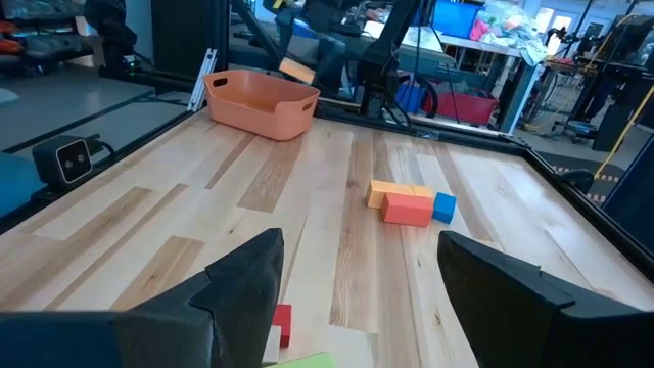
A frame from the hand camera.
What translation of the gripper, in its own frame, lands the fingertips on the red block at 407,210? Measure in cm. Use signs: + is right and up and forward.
[+8.7, -12.4, +29.9]
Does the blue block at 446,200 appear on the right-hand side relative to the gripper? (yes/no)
Yes
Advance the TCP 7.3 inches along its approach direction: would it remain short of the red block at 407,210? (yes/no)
Yes
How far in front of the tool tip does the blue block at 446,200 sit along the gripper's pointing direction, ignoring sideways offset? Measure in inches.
13.8
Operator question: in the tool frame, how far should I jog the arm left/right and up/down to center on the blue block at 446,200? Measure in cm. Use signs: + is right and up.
[+15.5, -13.2]
